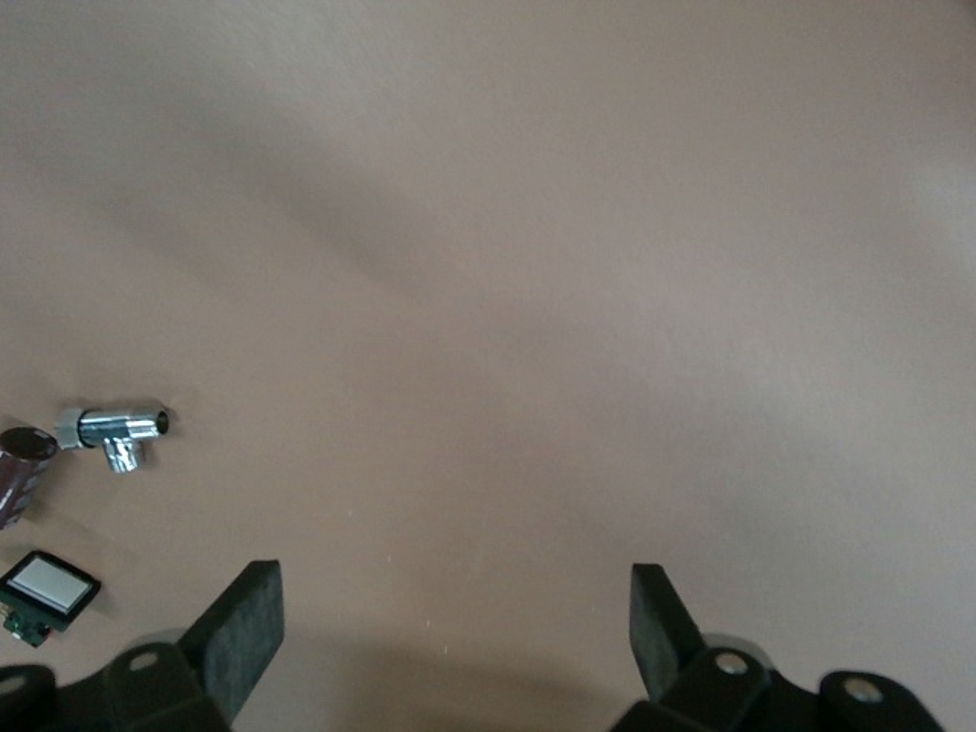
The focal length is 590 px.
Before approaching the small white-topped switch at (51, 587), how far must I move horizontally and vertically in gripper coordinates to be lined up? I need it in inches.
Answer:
It's 10.9 in to the left and 3.8 in down.
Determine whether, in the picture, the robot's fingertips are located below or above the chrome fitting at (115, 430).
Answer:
In the picture, the robot's fingertips are below the chrome fitting at (115, 430).
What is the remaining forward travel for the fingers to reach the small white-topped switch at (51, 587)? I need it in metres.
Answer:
Roughly 0.208 m.
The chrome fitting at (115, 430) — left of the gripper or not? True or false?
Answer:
true
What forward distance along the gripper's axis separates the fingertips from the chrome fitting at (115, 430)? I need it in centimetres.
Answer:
Close to 18.6 cm.
